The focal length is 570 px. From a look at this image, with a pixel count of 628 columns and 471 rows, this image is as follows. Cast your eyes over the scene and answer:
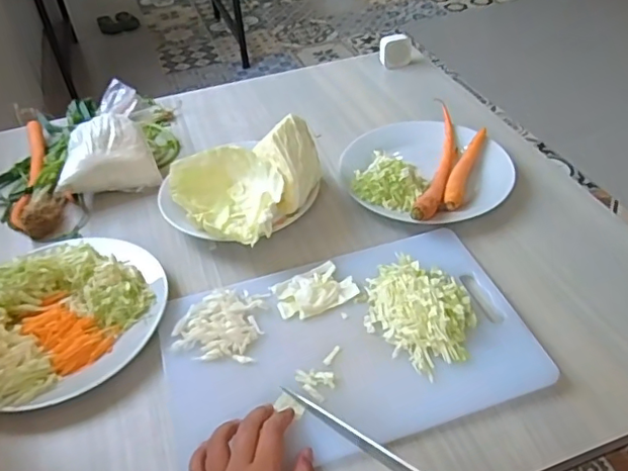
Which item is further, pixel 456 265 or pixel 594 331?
pixel 456 265

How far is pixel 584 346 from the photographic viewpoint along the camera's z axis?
561 mm

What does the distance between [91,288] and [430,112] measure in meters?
0.583

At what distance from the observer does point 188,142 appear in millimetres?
888

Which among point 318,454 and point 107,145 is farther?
point 107,145

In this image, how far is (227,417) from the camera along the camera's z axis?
1.716 feet

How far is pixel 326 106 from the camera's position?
0.949m

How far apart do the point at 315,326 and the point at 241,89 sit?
0.564 metres

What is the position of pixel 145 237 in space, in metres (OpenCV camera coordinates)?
(-0.213, 0.002, 0.729)

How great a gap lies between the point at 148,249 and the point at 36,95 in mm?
1977

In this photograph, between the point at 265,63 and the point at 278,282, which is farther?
the point at 265,63

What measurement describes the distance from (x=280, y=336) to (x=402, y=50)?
649mm

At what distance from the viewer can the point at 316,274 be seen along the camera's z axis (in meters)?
0.623

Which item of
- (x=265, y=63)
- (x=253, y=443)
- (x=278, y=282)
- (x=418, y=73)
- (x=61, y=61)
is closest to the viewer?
(x=253, y=443)

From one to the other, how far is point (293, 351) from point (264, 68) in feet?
7.634

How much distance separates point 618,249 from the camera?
646 millimetres

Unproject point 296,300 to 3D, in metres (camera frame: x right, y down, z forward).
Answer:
(-0.018, 0.069, 0.605)

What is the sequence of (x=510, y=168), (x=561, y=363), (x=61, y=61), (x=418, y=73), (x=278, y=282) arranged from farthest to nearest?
(x=61, y=61) → (x=418, y=73) → (x=510, y=168) → (x=278, y=282) → (x=561, y=363)

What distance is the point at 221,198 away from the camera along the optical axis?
720 millimetres

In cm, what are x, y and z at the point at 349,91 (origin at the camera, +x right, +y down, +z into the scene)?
(6.2, -25.3, 100.3)

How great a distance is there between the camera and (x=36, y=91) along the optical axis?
2362 mm

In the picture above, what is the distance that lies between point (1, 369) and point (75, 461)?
115 millimetres

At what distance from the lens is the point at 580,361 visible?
1.793 feet
